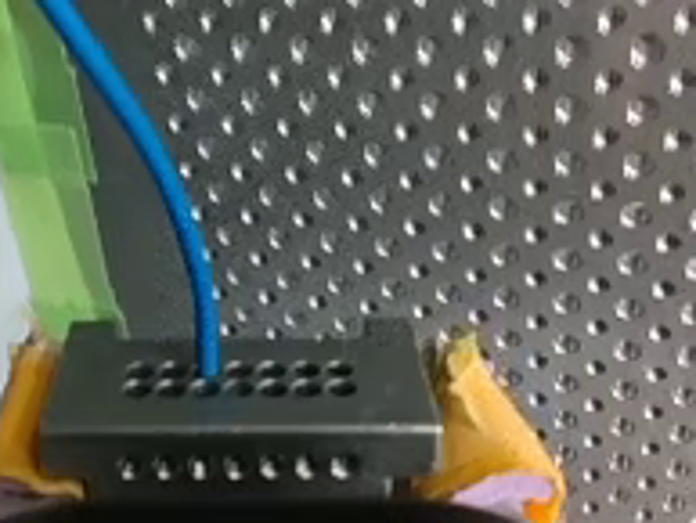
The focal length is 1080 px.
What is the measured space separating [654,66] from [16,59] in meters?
0.209

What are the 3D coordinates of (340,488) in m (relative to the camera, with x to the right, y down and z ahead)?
(-0.001, 0.025, 0.123)

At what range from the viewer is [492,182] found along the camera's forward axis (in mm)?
359

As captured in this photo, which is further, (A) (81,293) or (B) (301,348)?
(A) (81,293)

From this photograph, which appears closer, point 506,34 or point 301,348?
point 301,348

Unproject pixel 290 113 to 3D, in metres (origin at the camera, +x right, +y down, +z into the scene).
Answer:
(-0.019, -0.049, 0.359)

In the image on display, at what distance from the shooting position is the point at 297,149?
368 mm

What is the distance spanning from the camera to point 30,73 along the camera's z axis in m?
0.373

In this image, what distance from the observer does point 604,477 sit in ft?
1.446

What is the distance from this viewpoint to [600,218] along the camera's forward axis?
14.11 inches

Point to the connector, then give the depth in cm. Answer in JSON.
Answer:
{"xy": [239, 394], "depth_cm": 12.7}

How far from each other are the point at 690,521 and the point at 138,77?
10.80 inches

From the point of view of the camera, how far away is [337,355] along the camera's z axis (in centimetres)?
13.4

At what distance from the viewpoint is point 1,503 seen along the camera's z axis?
0.390ft

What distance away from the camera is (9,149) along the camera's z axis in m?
0.399

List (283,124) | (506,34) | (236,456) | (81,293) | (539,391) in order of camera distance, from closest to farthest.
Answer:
(236,456)
(506,34)
(283,124)
(539,391)
(81,293)

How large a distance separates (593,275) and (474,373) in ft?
0.807
